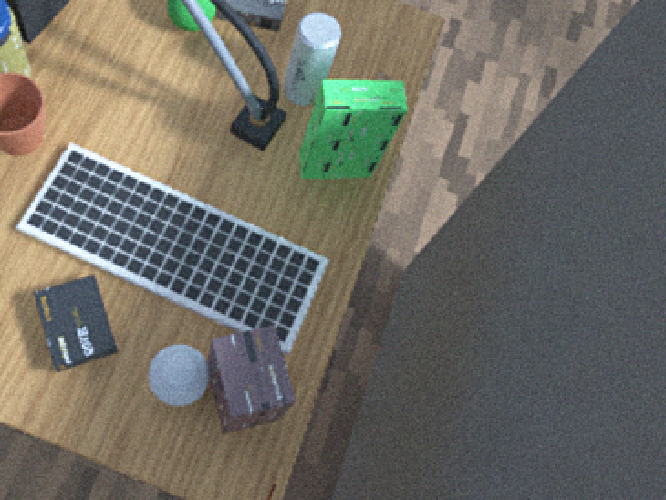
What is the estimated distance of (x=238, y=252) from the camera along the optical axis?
2.895 ft

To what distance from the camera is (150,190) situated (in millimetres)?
891

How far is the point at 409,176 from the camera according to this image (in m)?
2.049

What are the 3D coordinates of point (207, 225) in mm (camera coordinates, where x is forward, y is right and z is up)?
(890, -154, 30)

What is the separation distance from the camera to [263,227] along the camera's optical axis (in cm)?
91.9

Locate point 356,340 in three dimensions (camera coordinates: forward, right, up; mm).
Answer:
(1850, 57, -224)

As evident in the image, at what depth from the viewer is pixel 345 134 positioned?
33.67 inches

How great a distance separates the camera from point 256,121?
36.88 inches

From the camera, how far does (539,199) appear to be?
41.97 inches

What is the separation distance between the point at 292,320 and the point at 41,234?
12.48 inches

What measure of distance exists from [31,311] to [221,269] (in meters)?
0.227

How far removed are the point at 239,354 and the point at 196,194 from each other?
0.272 metres

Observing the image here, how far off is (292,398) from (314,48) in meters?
0.415

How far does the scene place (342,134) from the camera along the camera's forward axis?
85.4 centimetres

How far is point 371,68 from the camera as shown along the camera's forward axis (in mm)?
1037

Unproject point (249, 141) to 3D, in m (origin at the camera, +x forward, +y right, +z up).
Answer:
(0.949, -0.109, 0.141)
